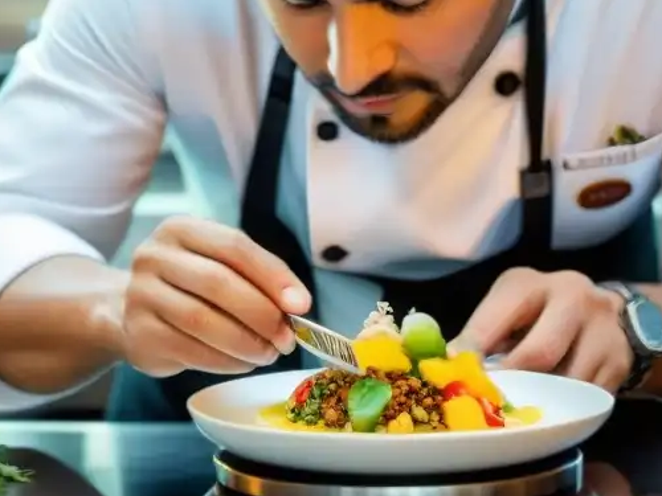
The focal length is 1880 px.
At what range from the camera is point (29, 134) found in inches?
83.8

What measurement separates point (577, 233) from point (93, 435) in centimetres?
65

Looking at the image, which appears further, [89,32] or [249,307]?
[89,32]

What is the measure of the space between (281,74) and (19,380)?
1.47 ft

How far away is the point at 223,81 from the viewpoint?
218cm

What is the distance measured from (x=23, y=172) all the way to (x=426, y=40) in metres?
0.56

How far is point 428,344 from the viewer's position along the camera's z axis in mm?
1559

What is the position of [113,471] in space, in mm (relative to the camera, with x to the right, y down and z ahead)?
(-195, 200, 1692)

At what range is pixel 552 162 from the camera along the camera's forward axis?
2142 millimetres

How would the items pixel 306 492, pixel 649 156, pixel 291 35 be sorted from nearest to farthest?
pixel 306 492, pixel 291 35, pixel 649 156

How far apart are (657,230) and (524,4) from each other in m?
0.92

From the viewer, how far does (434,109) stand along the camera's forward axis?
189 cm

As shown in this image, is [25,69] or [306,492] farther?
[25,69]

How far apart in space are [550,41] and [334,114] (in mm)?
264

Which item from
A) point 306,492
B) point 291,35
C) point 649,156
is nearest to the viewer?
point 306,492

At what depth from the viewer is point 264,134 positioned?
2152 mm

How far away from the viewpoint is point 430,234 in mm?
2129

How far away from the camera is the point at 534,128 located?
2123 mm

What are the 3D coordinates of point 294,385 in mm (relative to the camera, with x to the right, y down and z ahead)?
(-33, 126, 1727)

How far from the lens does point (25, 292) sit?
197cm

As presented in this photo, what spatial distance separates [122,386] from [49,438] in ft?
1.54

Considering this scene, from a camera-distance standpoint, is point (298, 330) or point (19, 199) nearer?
point (298, 330)

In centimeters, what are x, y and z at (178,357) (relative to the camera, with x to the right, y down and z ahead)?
(-14, 10, 175)
